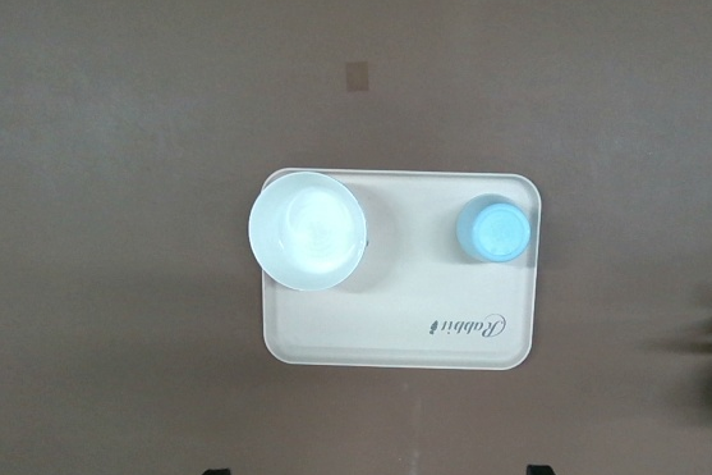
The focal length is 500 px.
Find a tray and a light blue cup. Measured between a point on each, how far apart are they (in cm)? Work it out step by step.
Tray: at (418, 305), depth: about 56.5 cm
Light blue cup: at (492, 225), depth: about 45.7 cm
Gap across the image: about 10.2 cm
Depth gap = 56.5 - 45.7 = 10.8 cm
Straight-line distance = sqrt(gap across the image^2 + depth gap^2) = sqrt(10.2^2 + 10.8^2) = 14.9 cm
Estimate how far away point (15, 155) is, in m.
0.542
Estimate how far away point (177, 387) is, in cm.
58.6
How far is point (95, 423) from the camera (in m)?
0.595
